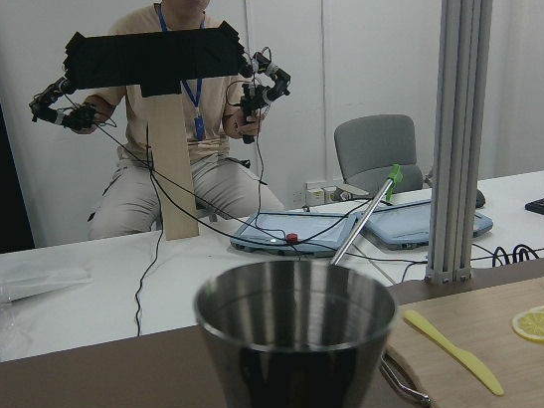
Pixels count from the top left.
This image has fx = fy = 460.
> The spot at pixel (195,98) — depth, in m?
The camera is 1.618 m from the spot at pixel (195,98).
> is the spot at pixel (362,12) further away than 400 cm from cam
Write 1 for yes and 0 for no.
0
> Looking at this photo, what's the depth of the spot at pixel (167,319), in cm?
It's 90.4 cm away.
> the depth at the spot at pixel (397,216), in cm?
Close to 126.5 cm.
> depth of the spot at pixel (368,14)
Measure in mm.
Depth: 2609 mm.
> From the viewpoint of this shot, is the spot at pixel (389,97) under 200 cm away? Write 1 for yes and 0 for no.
0
